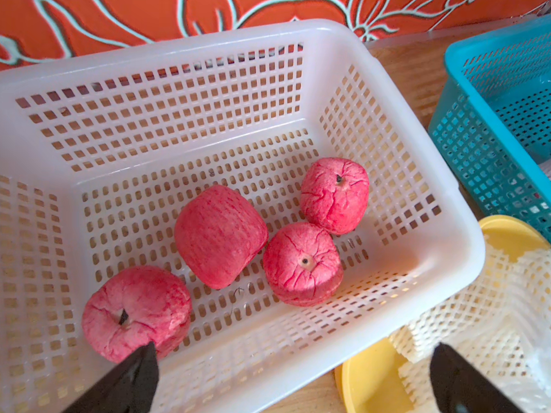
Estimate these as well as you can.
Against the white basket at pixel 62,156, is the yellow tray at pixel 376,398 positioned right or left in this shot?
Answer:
right
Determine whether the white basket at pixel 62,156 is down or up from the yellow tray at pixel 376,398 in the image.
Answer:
up
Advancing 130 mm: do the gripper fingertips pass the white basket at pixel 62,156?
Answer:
no
